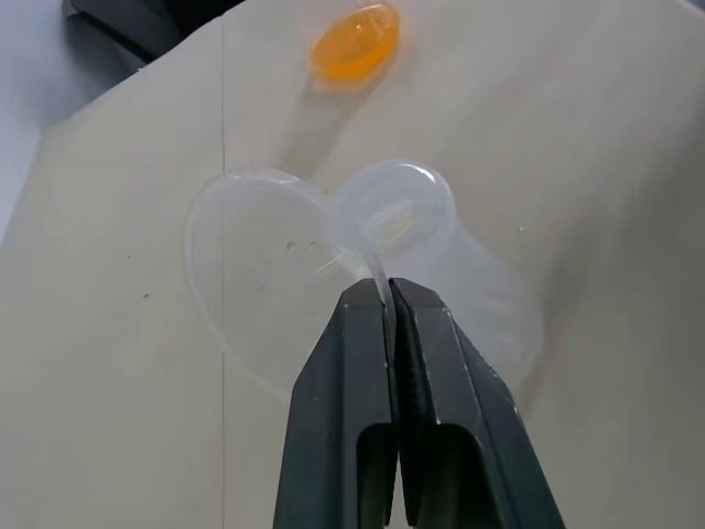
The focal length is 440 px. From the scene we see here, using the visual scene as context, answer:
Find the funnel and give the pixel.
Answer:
(259, 259)

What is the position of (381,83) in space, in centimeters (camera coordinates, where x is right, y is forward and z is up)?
(2.8, 40.8, 17.3)

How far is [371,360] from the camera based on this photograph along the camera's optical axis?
6.5 centimetres

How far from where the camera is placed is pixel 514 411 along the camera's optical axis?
2.42 inches

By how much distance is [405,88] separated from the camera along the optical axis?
1.277ft

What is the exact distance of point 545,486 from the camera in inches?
2.17

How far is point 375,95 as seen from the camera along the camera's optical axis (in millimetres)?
401

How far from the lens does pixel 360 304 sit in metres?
0.076

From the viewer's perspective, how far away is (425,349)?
0.067 m

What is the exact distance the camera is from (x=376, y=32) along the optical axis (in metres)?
0.412
